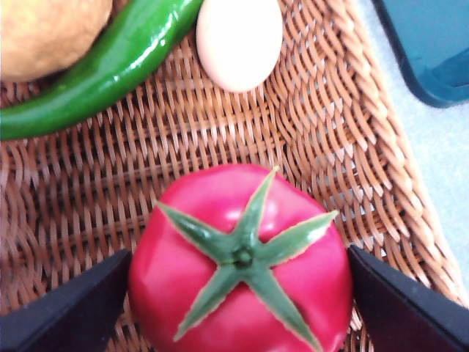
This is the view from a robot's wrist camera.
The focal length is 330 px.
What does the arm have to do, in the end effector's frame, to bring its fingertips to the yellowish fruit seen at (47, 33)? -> 3.0in left, 3.1in up and 1.4in forward
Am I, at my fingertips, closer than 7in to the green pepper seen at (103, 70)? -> yes
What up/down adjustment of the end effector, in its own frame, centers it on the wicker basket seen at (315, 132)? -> 1.3in up
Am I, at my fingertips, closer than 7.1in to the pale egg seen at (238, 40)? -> yes
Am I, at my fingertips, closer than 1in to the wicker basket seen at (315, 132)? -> no
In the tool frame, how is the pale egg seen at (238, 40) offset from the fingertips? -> 0.1in left, 3.0in up and 2.7in forward
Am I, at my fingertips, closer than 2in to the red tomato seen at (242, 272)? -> yes
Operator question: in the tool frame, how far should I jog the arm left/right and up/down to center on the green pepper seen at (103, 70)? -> 2.6in left and 2.5in up
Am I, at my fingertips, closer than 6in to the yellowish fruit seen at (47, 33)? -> yes
